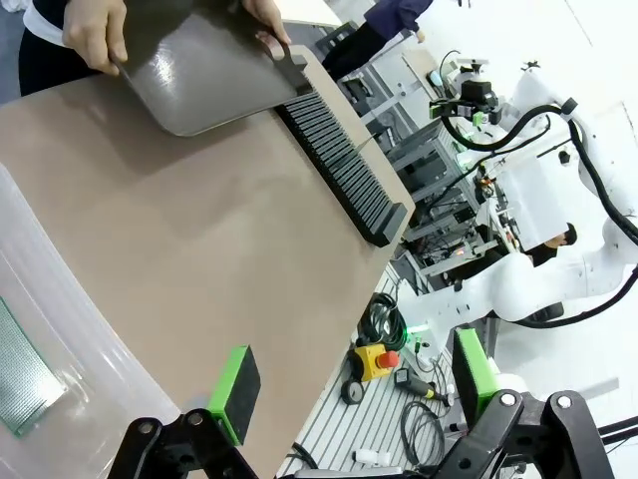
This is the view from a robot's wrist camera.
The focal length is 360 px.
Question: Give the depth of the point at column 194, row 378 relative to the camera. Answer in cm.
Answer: 39.7

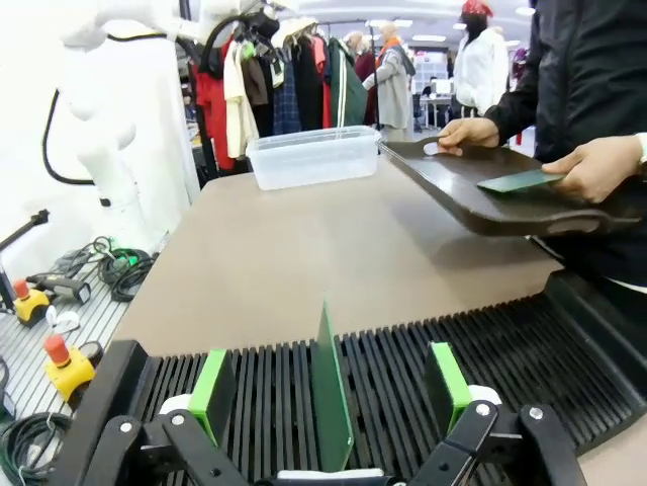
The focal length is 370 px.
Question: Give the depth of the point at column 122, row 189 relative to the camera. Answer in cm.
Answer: 87.1

